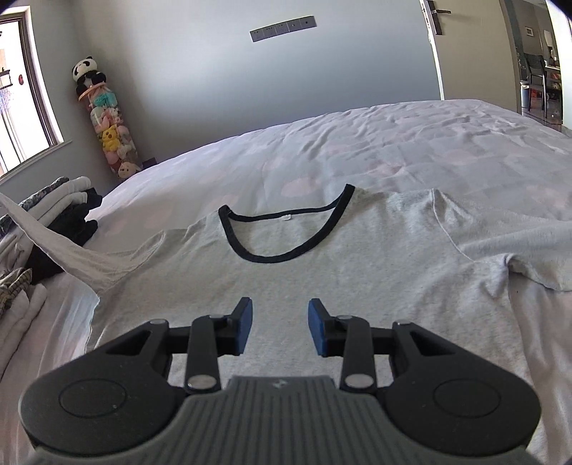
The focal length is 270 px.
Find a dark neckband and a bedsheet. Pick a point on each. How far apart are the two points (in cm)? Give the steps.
Dark neckband: at (338, 205), depth: about 35.2 cm
Bedsheet: at (477, 151), depth: about 40.5 cm
Offset across the image: about 33.9 cm
Depth offset = 40.5 - 35.2 = 5.3 cm
Distance = sqrt(offset across the image^2 + depth offset^2) = sqrt(33.9^2 + 5.3^2) = 34.3 cm
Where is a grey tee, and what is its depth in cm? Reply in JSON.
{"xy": [424, 257], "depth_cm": 25.0}
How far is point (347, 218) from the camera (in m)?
0.346
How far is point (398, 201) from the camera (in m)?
0.343
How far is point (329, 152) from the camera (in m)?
0.580
